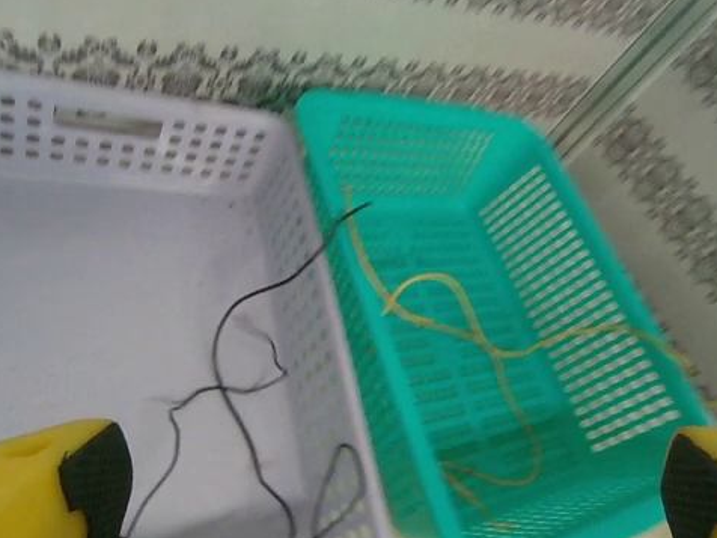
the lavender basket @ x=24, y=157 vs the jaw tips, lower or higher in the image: higher
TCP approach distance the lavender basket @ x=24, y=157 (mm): 311
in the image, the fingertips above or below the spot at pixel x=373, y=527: above
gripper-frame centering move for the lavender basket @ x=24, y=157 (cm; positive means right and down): [-25.2, 5.5]
